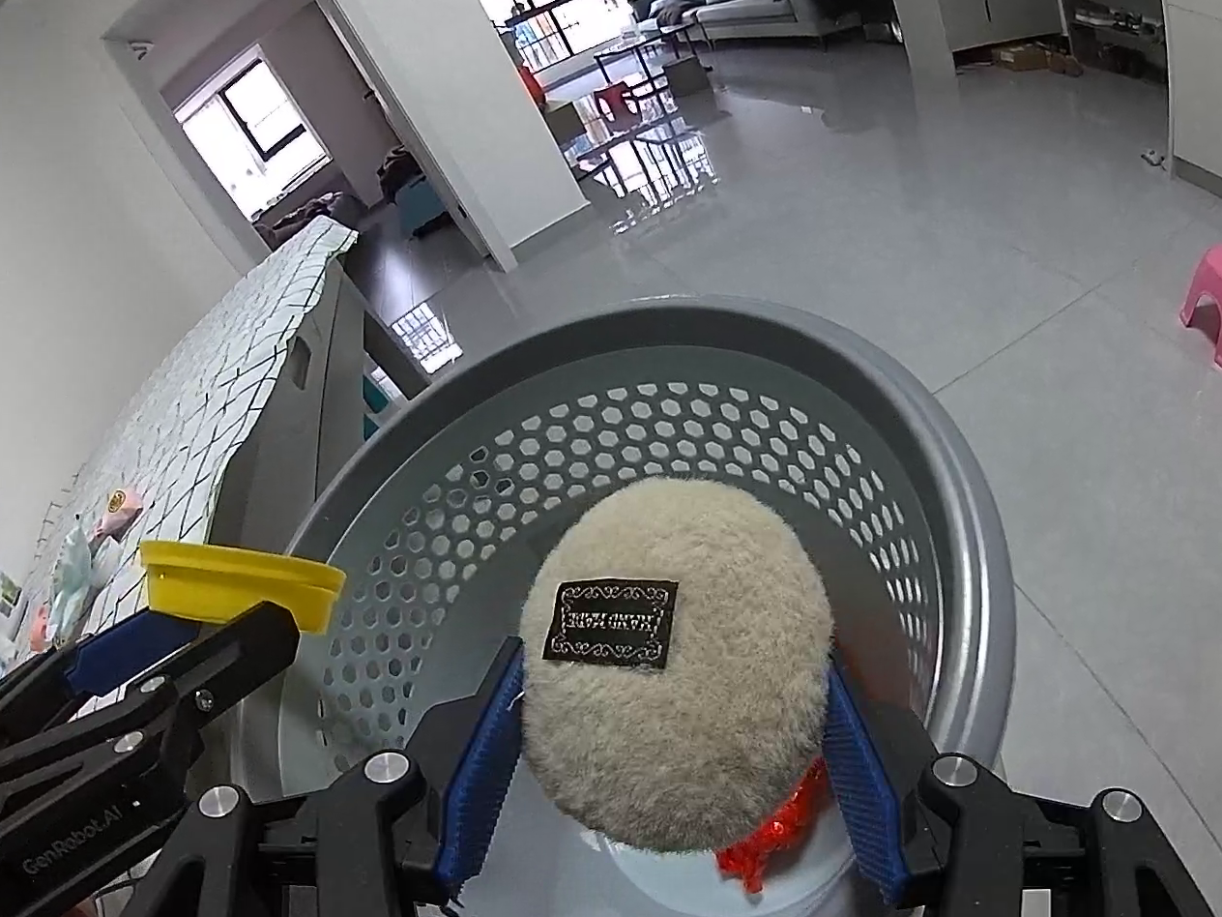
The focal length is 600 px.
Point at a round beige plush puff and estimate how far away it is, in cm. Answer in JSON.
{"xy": [678, 680], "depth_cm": 9.6}
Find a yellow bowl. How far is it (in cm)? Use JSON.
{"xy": [243, 593], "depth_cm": 13.3}
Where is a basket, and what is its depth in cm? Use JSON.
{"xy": [958, 554], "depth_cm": 12.0}
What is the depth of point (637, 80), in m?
3.565
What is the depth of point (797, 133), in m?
2.160
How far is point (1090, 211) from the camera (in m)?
1.251
